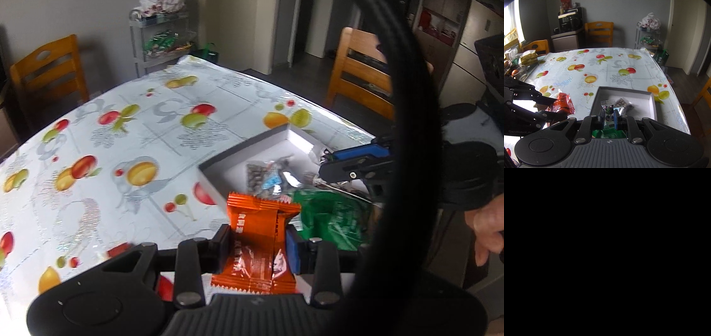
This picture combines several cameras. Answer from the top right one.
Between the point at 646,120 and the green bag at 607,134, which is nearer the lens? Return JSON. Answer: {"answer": "point at 646,120"}
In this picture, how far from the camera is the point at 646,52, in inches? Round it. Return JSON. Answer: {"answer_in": 24}
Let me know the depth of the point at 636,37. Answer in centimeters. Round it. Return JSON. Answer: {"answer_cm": 132}
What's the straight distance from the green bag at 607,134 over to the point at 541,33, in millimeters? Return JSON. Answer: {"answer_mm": 1661}
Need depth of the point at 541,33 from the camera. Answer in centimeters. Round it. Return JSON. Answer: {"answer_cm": 103}
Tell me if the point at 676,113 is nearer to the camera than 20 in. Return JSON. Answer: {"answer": true}
